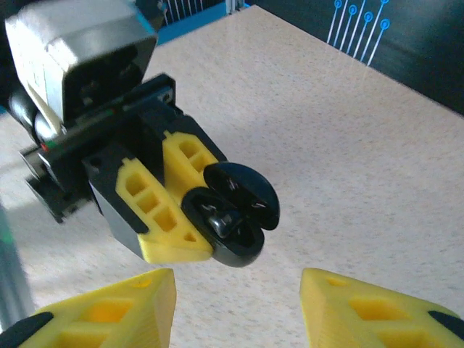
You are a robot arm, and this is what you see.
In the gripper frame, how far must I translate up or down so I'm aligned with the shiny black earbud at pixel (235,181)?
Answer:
0.007m up
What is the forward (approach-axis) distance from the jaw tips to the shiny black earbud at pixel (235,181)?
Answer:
Approx. 0.059m
